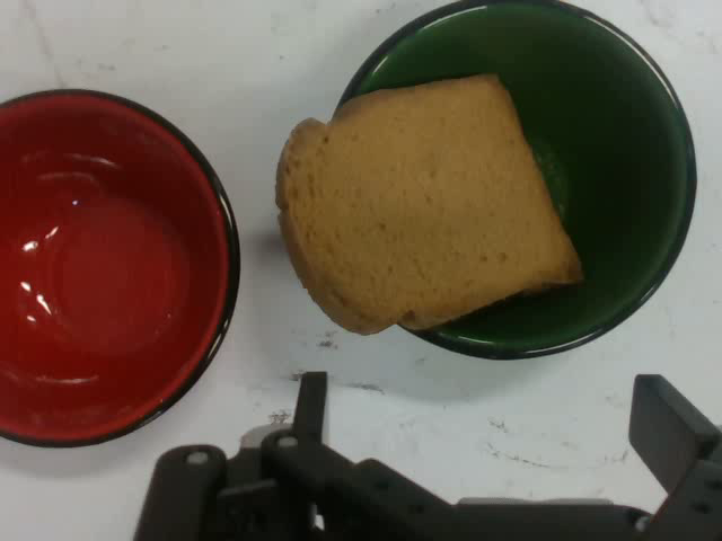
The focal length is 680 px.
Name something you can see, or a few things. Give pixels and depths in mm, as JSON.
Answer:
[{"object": "green bowl", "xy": [615, 158], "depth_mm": 312}, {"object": "red bowl", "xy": [102, 265], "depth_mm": 349}, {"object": "toast", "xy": [417, 209], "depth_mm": 270}]

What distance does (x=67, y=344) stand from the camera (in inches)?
13.51

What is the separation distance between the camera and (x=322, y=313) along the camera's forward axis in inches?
13.80

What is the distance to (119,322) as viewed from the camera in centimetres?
34.8

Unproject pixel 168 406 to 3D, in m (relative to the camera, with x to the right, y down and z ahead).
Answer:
(-0.085, 0.060, 0.300)

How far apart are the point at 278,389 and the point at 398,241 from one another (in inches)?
4.87

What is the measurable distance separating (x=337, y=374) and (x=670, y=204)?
0.174m

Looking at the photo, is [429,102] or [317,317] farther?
[317,317]

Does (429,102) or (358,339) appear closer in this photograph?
(429,102)

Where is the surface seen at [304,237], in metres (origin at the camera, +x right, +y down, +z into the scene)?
(-0.022, -0.012, 0.258)

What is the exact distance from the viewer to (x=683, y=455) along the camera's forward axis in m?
0.141

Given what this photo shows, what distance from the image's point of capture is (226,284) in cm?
29.6

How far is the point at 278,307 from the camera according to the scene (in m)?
0.351

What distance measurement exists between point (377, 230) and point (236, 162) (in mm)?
121

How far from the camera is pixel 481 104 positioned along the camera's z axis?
0.291m

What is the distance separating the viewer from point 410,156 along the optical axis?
0.273 m

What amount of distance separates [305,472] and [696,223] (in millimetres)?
289
